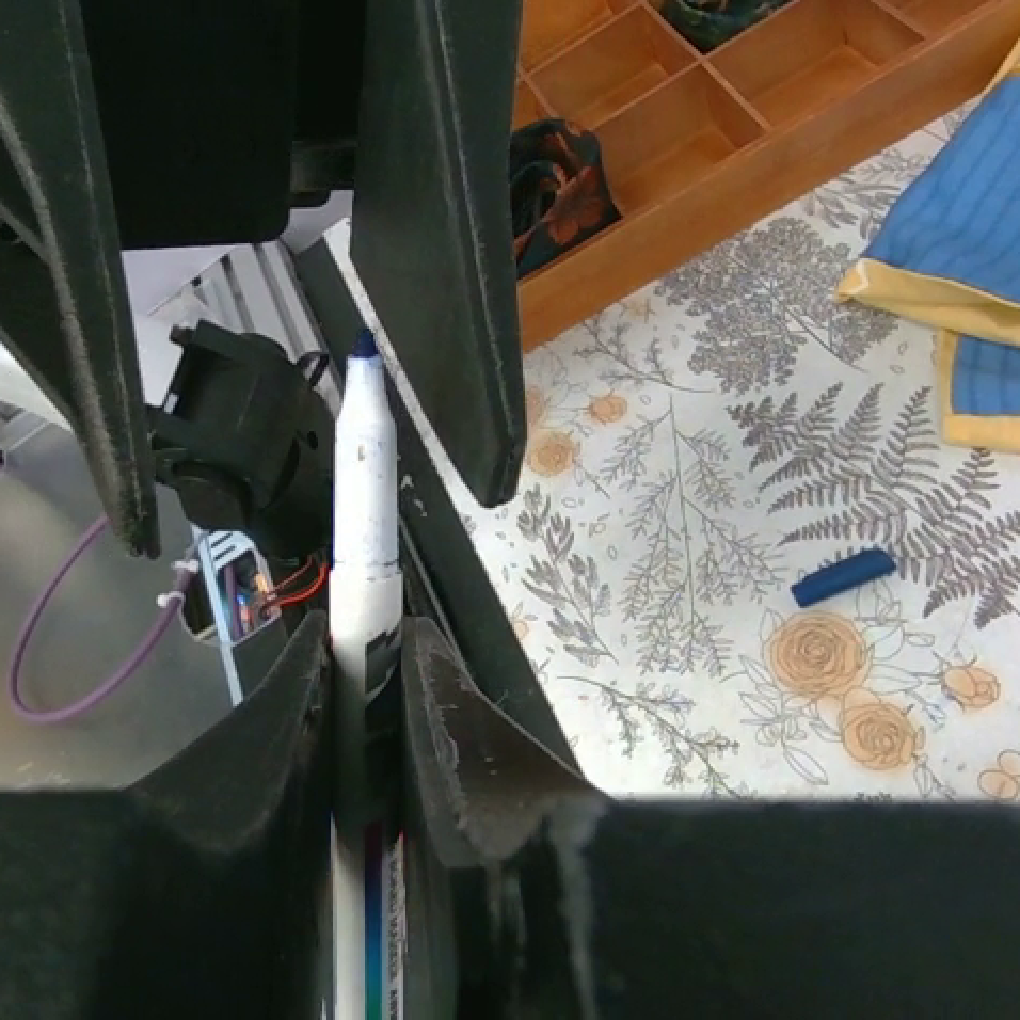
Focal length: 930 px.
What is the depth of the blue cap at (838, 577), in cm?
38.8
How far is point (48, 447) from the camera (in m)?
0.74
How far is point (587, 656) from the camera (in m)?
0.44
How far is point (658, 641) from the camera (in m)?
0.43
